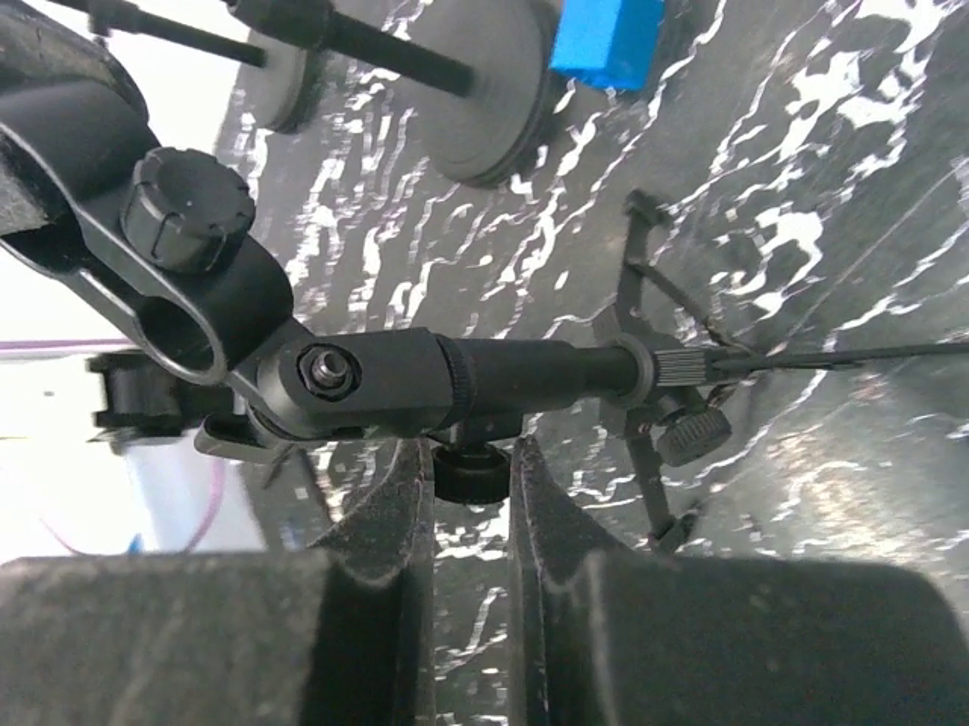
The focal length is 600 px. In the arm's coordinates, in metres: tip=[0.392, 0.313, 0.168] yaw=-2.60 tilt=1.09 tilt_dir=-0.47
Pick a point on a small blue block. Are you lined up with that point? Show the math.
Small blue block: pixel (607, 37)
Spot straight below the gripper: (729, 411)
Offset right in the picture ≈ -0.037 m
Offset up in the picture ≈ 0.160 m
Picture right, in the arm's axes = (cos(yaw), sin(yaw)) = (cos(-2.60), sin(-2.60)) = (-0.857, -0.516)
Picture up, in the arm's axes = (-sin(yaw), cos(yaw)) = (0.516, -0.857)
Move = offset right × picture right + offset up × picture up = -0.037 × (-0.857, -0.516) + 0.160 × (0.516, -0.857) = (0.114, -0.118) m
New position = tip + move = (0.392, 0.313) + (0.114, -0.118) = (0.506, 0.195) m
Length of the move = √(0.114² + (-0.118)²) = 0.164 m
Lined up (within 0.02 m)? 0.164 ≥ 0.02, so no
